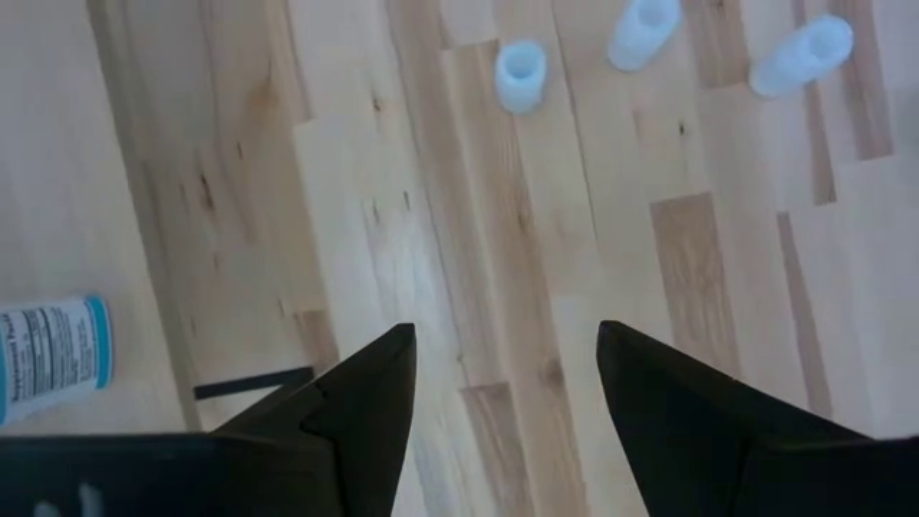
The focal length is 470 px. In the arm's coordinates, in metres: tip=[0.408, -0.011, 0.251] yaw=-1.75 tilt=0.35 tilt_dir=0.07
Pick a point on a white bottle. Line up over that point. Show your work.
White bottle: pixel (819, 45)
Spot straight below the gripper: (507, 283)
Offset right in the image ≈ 0.191 m
Offset up in the image ≈ 0.150 m
Image right, in the arm's axes = (cos(yaw), sin(yaw)) = (cos(-1.75), sin(-1.75)) = (-0.178, -0.984)
Image up, in the arm's axes = (-sin(yaw), cos(yaw)) = (0.984, -0.178)
Move = offset right × image right + offset up × image up = 0.191 × (-0.178, -0.984) + 0.150 × (0.984, -0.178) = (0.114, -0.215) m
Goal = tip + move = (0.408, -0.011) + (0.114, -0.215) = (0.522, -0.226) m
Distance to move = √(0.114² + (-0.215)²) = 0.243 m
Already lined up (within 0.02 m)? 0.243 ≥ 0.02, so no
